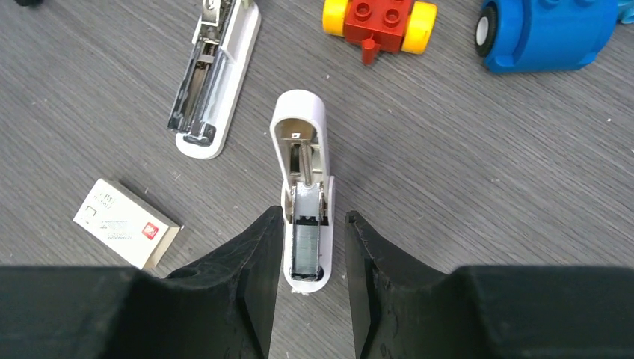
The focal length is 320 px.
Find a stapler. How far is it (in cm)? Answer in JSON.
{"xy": [225, 34], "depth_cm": 18.3}
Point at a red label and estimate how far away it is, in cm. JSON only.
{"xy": [150, 229], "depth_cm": 18.7}
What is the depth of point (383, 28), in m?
0.173
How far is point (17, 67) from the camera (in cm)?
22.8
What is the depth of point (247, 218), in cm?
19.8
